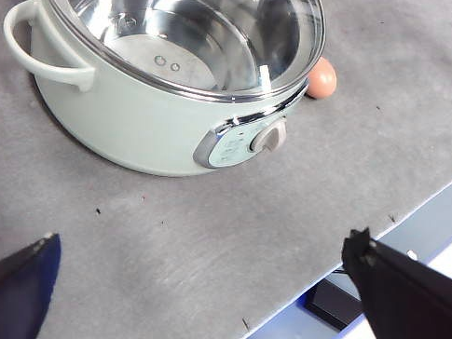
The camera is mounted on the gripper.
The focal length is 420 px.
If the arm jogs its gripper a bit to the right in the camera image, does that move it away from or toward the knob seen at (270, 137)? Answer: toward
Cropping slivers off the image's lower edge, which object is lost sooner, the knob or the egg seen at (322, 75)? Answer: the knob
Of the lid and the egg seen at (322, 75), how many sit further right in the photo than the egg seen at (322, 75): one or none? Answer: none
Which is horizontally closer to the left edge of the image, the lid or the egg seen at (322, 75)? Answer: the lid
